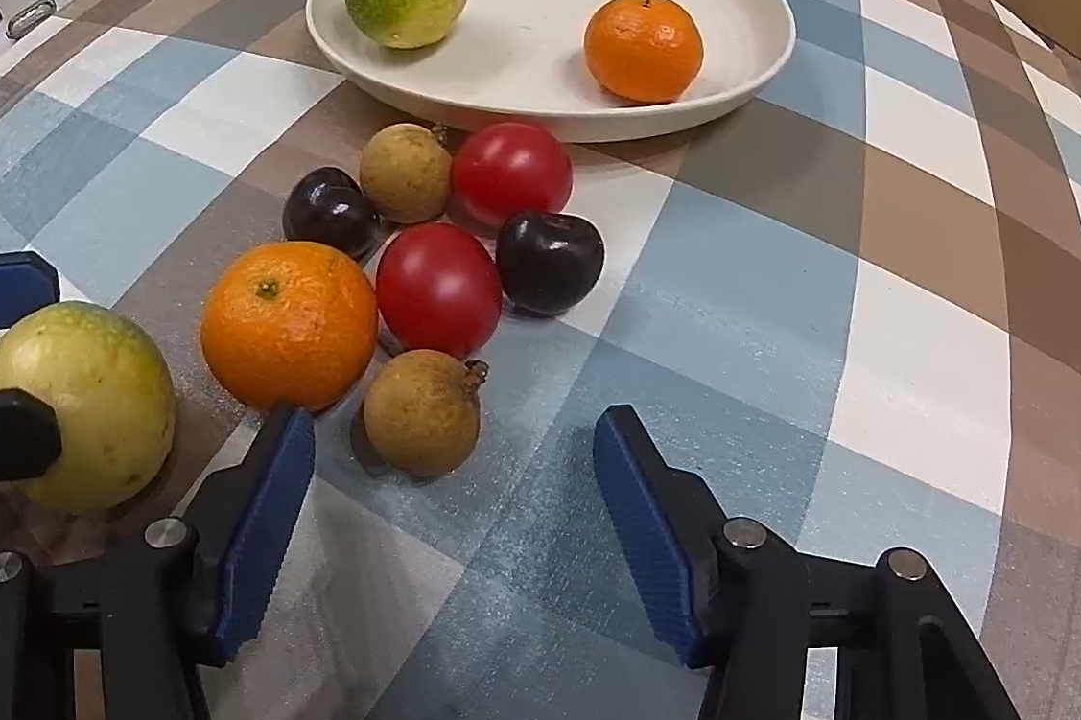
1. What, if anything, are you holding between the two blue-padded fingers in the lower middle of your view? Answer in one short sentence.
Nothing is held between those two fingers.
2. The brown longan at <422, 413> width?
Roughly 2.6 cm.
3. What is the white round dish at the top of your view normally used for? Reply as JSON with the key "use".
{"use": "holding or serving food"}
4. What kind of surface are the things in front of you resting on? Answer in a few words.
A checked cloth in blue, brown and white
